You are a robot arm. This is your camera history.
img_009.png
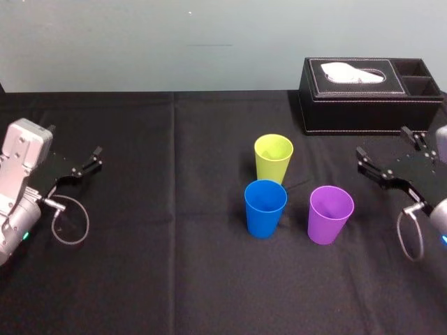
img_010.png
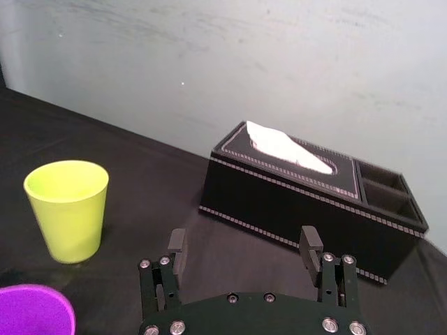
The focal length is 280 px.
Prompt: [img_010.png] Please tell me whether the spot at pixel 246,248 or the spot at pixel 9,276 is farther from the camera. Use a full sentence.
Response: Seen from the camera, of the spot at pixel 246,248 and the spot at pixel 9,276 the further one is the spot at pixel 246,248.

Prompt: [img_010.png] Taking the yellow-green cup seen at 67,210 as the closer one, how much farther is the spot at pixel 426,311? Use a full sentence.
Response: The additional distance from the camera to the spot at pixel 426,311, beyond the yellow-green cup seen at 67,210, is 8.4 cm.

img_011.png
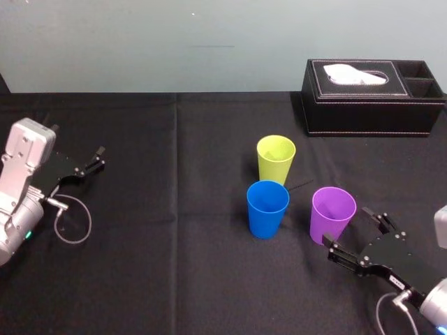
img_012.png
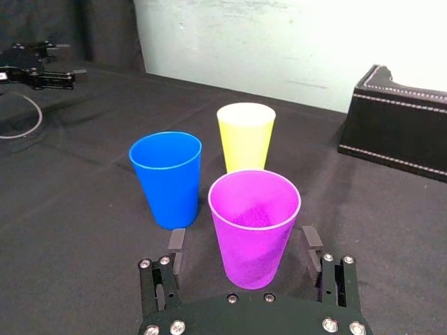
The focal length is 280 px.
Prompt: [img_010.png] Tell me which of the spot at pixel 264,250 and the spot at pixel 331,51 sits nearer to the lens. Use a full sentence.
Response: Between the spot at pixel 264,250 and the spot at pixel 331,51, the lens is nearest to the spot at pixel 264,250.

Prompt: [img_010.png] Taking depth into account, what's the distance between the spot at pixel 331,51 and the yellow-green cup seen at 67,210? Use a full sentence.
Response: The segment joining the spot at pixel 331,51 and the yellow-green cup seen at 67,210 has a length of 57.9 cm.

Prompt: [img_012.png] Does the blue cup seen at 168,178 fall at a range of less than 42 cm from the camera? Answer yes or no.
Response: Yes

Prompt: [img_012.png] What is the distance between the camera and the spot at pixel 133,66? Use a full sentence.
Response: The z-distance from the camera to the spot at pixel 133,66 is 94.1 cm.

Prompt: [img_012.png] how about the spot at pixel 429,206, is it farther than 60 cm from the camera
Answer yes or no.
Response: No

